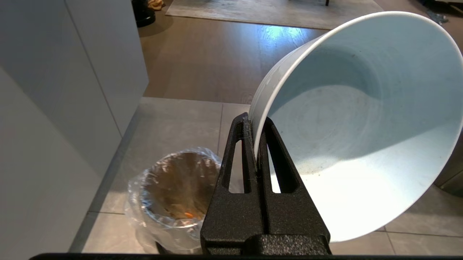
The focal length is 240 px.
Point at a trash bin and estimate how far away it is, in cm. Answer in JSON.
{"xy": [171, 190], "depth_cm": 60.3}
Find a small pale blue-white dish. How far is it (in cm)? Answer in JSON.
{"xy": [359, 96], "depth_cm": 19.6}
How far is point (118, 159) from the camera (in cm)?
90.8
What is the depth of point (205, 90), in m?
1.239
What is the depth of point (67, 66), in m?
0.535
